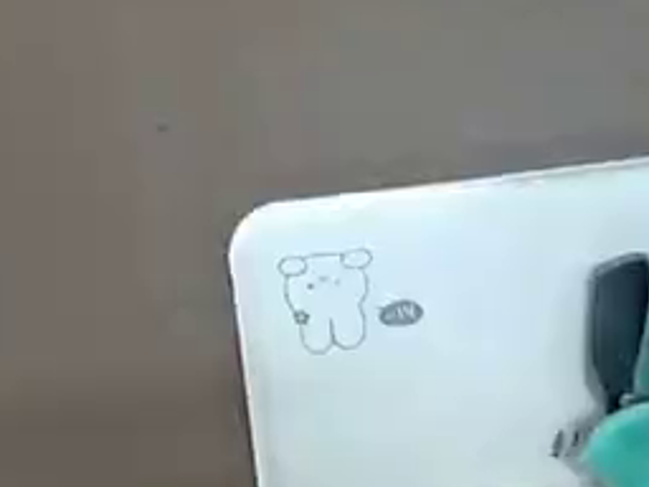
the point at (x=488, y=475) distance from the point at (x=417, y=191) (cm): 19
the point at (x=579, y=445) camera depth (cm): 62
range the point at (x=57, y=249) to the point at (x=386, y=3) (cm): 26
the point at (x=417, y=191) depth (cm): 63
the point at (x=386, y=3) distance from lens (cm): 63
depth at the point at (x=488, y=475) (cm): 63
